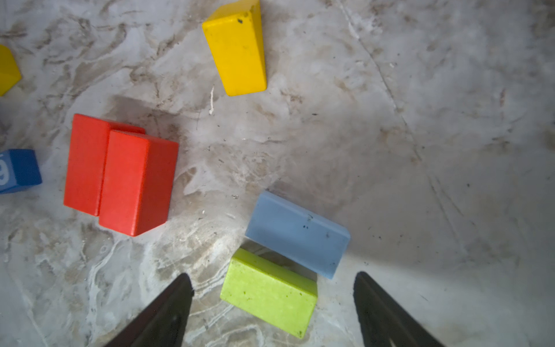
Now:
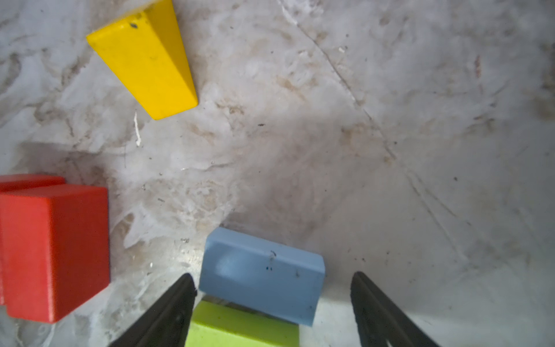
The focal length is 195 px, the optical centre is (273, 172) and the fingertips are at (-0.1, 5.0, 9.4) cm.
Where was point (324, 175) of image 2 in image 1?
[359, 164]
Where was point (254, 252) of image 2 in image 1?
[295, 213]
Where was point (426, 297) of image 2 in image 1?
[427, 277]
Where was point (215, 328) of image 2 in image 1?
[253, 268]
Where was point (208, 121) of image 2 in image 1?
[271, 104]
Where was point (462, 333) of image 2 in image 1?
[451, 312]
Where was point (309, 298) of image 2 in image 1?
[334, 256]
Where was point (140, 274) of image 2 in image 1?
[193, 218]
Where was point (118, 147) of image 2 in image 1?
[194, 112]
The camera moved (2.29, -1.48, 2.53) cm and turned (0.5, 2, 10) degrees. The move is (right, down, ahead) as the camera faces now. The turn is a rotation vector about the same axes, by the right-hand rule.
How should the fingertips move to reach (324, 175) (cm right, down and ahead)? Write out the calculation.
Same point in image 1: (359, 164)
Lens distortion: small
Corrected for the turn = (359, 164) rotated by (-0.5, -2, -10) degrees = (348, 152)
Parallax in x = 348 - 324 = 24 px
Pixels from centre = 348 - 273 = 75 px
Depth = (focal length * move right - pixels from centre * move ahead) / parallax = (195 * 2.29 - 75 * 2.53) / 24 = (446.55 - 189.75) / 24 = 256.8 / 24 = 10.7 cm
Right of the camera = (x - centre x) * depth / focal length = (324 - 273) * 10.7 / 195 = 2.8 cm
Down from the camera = (y - centre y) * depth / focal length = (175 - 172) * 10.7 / 195 = 0.2 cm
Offset = (right, down, depth) - fingertips = (2.8, 0.2, 10.7) - (-0.1, 5.0, 9.4) = (2.9, -4.8, 1.3) cm
Between the fingers? no
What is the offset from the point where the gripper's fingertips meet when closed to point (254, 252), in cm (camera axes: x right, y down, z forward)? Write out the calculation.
Same point in image 1: (295, 213)
Lens distortion: small
Corrected for the turn = (295, 213) rotated by (-0.5, -2, -10) degrees = (295, 211)
Parallax in x = 295 - 254 = 41 px
Pixels from centre = 295 - 273 = 22 px
Depth = (focal length * move right - pixels from centre * move ahead) / parallax = (195 * 2.29 - 22 * 2.53) / 41 = (446.55 - 55.66) / 41 = 390.89 / 41 = 9.5 cm
Right of the camera: about -0.9 cm
Down from the camera: about 3.7 cm
Offset = (right, down, depth) - fingertips = (-0.9, 3.7, 9.5) - (-0.1, 5.0, 9.4) = (-0.8, -1.3, 0.1) cm
Between the fingers? maybe
